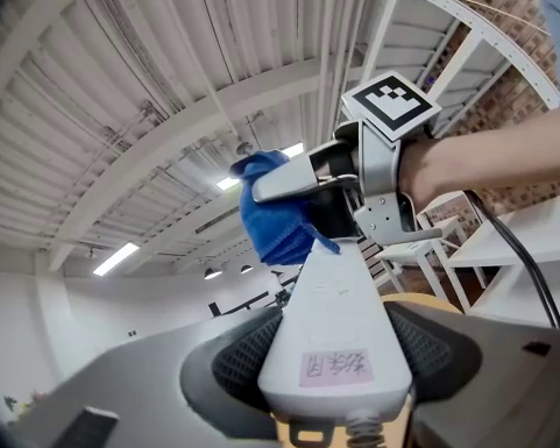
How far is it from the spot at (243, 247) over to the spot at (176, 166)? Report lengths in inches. Roughly 112.5 in.
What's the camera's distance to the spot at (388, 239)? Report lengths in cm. Roughly 11.9 cm.
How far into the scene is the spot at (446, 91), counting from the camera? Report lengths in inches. Roughly 17.1 in.
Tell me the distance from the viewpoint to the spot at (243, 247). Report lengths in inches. Roughly 186.8 in.
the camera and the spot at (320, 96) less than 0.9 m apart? No.
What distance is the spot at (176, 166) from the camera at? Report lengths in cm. Roughly 227.0 cm.
